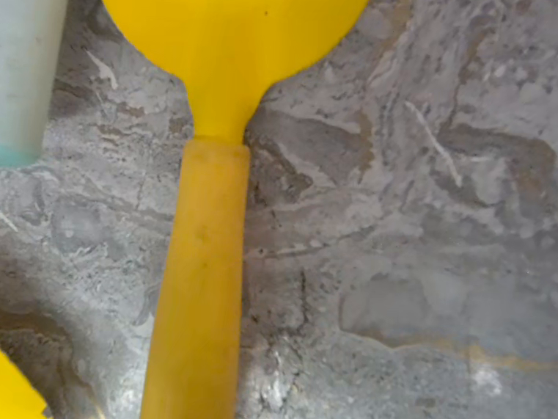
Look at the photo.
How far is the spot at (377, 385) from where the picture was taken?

5.6in.

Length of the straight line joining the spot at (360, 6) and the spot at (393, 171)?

1.5in.

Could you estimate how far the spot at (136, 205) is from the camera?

5.5in.

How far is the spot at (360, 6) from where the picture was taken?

4.8in.

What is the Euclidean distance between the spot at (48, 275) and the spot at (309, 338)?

3.2in.

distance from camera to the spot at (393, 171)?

5.3in.

